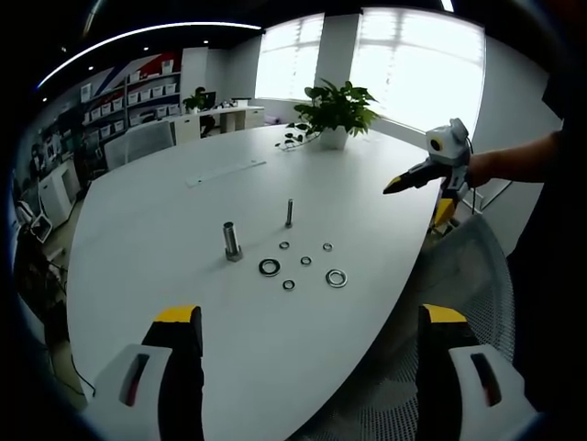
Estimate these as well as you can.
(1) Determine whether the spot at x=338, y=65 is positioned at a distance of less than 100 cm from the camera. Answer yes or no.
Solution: no
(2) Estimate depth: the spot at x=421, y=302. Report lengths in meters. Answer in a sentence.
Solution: Seen from the camera, the spot at x=421, y=302 lies at a depth of 0.259 m.
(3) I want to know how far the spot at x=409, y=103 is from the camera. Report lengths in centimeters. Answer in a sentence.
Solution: The camera is separated from the spot at x=409, y=103 by 192.6 cm.
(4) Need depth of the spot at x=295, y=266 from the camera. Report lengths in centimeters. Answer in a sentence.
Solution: From the viewpoint of this photo, the spot at x=295, y=266 is 31.4 cm away.
